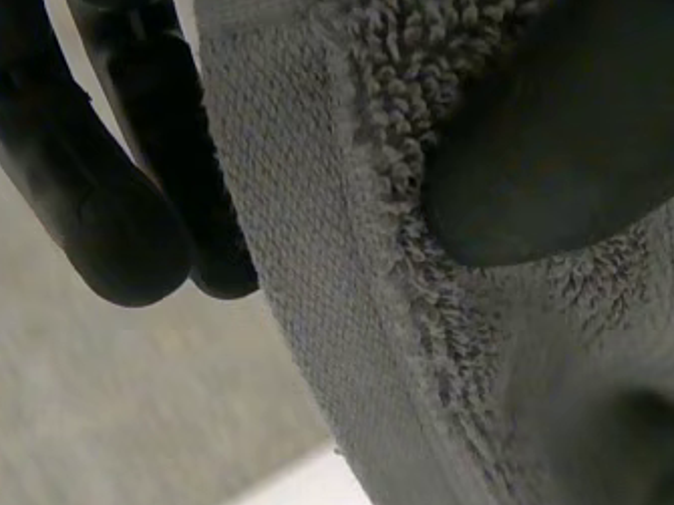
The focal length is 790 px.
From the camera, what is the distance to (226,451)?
0.651 meters

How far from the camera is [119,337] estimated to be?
25.17 inches

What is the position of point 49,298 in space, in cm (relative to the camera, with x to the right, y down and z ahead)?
(-22.8, 3.7, 63.1)

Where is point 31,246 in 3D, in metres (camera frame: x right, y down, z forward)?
(-0.241, -0.004, 0.629)

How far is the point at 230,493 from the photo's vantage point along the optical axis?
0.651 metres

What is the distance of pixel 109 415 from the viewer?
0.637 metres

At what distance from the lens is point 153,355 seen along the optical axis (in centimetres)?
64.3

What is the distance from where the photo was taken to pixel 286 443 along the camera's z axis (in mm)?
659

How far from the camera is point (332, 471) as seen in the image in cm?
59.8

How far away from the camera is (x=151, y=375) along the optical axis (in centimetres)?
64.3

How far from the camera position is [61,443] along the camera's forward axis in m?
0.631
